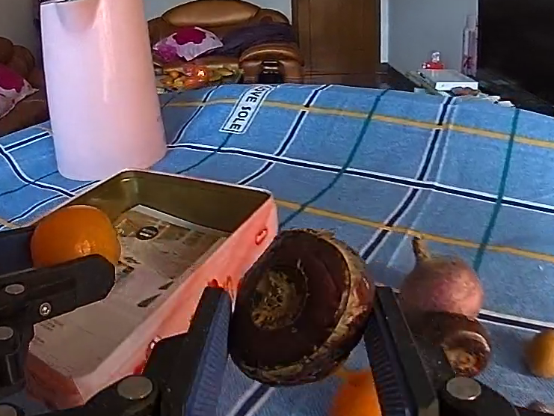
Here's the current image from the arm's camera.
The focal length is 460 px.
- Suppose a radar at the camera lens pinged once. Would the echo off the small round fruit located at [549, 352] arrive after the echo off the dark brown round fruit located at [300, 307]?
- yes
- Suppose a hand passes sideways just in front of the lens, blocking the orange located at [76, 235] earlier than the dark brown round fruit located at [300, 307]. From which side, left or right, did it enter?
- left
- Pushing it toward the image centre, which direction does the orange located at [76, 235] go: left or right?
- right
